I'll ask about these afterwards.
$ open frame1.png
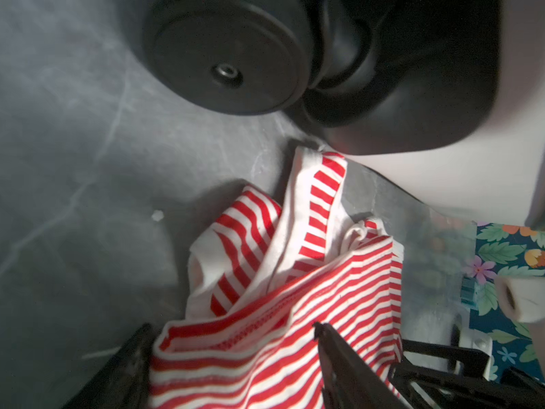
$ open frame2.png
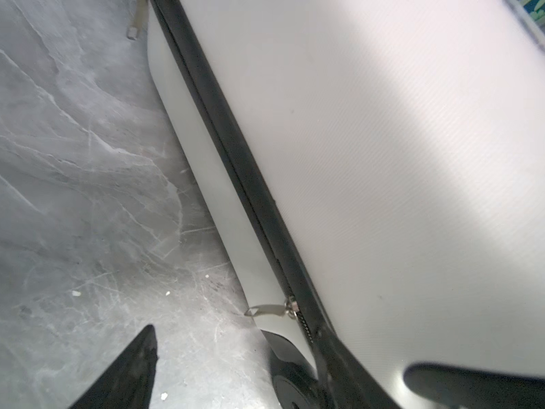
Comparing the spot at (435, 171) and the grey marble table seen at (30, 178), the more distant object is the grey marble table seen at (30, 178).
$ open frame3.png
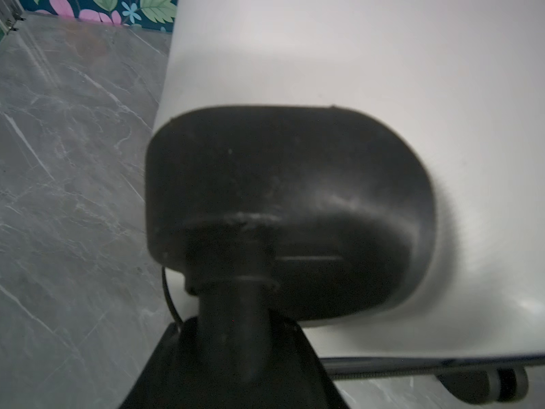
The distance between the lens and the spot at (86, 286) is 8 inches.
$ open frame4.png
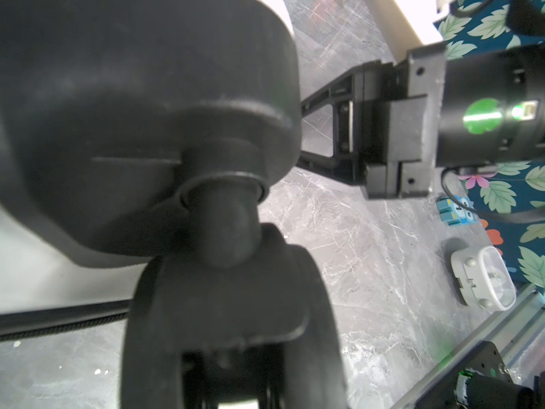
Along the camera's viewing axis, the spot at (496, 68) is 5 inches out.
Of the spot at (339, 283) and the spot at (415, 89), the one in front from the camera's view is the spot at (415, 89).
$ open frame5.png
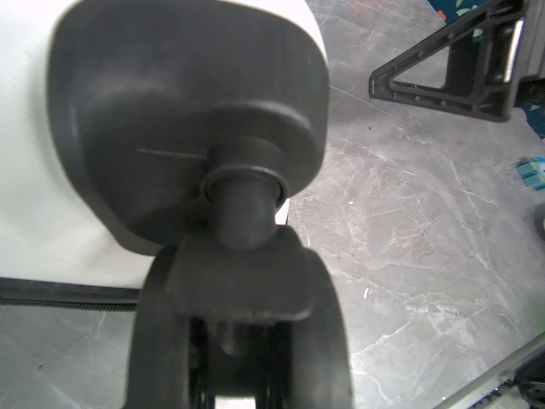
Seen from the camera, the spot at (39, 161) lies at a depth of 2 inches.
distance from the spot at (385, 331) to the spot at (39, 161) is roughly 14 inches
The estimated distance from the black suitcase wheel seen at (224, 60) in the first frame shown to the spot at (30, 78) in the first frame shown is 2 inches.
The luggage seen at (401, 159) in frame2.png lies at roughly 3 inches from the camera.
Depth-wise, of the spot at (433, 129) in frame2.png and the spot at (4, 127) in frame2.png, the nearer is the spot at (433, 129) in frame2.png.
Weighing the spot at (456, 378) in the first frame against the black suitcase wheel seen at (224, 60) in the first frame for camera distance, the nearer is the black suitcase wheel seen at (224, 60) in the first frame.
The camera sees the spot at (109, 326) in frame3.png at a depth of 8 inches.
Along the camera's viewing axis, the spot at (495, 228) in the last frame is 16 inches out.
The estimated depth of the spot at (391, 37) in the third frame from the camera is 3 inches.
